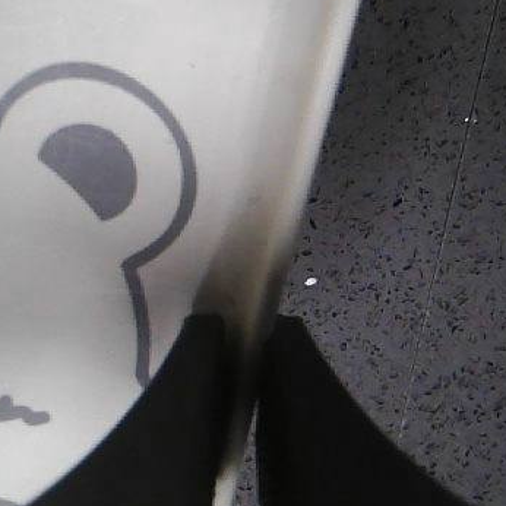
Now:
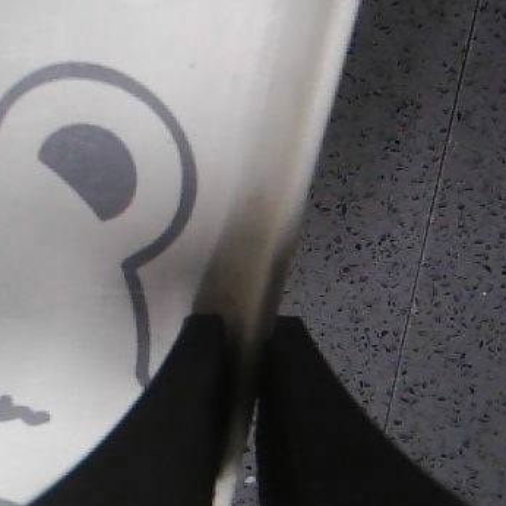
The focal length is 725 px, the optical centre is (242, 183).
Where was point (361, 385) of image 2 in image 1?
[421, 195]
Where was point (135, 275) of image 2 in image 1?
moved
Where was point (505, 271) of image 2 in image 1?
out of view
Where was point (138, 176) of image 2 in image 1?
moved
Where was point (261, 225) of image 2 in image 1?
moved
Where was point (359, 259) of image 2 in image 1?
[419, 75]
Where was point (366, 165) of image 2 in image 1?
out of view
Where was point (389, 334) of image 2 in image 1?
[449, 146]
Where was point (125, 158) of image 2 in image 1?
moved
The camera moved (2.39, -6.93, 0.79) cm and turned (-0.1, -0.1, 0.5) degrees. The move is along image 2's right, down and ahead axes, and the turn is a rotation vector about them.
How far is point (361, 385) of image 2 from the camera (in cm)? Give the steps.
In image 1: (421, 195)
Lens distortion: small
Without the rotation = (421, 195) rotated by (0.1, 0.1, -0.5) degrees = (422, 192)
Disparity in y = 192 - 385 = -193 px
Pixels from centre = 192 - 183 = 9 px
Depth = (focal length * move down - pixels from centre * move ahead) / disparity = (725 * (-6.93) - 9 * 0.79) / (-193) = (-5024.25 - 7.11) / (-193) = -5031.36 / (-193) = 26.1 cm
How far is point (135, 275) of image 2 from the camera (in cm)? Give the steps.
In image 1: it moved, so can't triangulate
Estimated depth ≈ 12.4 cm
